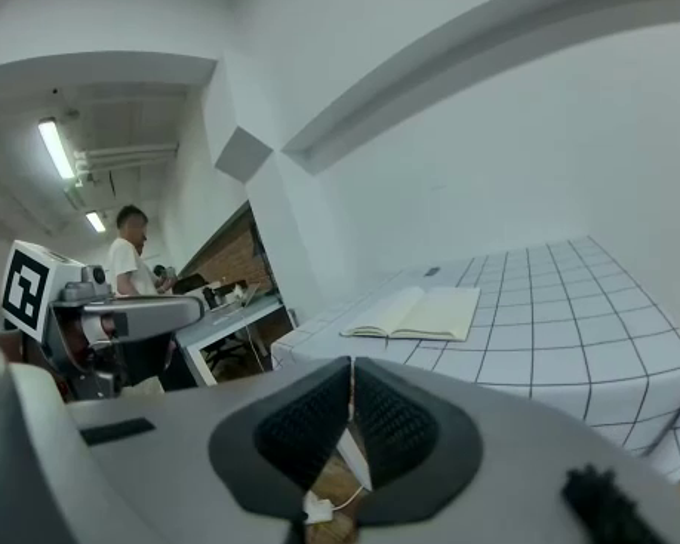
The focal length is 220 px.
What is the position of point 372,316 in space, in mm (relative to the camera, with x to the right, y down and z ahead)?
(78, 109, 537)

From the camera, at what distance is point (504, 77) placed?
42.8cm

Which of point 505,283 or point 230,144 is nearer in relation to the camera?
point 505,283

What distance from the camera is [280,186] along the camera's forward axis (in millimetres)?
993

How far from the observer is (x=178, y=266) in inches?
163.46

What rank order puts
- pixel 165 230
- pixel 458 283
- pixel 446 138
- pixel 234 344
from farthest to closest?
pixel 165 230
pixel 234 344
pixel 446 138
pixel 458 283

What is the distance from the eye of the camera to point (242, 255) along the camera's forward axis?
6.521 ft

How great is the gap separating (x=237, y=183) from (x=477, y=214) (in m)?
1.469

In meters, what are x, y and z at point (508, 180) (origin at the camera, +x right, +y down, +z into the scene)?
(0.531, -0.278, 0.554)

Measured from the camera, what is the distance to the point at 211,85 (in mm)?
927

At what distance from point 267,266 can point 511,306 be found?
1407mm

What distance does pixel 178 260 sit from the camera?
398.0 centimetres

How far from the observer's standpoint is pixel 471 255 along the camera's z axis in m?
0.725

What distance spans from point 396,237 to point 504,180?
1.529 feet

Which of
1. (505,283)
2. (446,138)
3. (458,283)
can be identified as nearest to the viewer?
(505,283)

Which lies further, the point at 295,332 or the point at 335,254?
the point at 335,254

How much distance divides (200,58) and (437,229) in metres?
1.490

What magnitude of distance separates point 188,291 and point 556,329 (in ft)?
8.075

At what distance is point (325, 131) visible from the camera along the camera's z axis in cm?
90.6

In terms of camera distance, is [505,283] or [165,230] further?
[165,230]

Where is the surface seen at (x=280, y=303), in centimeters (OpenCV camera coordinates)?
(-36.5, 19.5, 137.3)

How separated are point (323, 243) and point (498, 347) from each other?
2.929ft

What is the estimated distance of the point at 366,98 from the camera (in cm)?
71.3
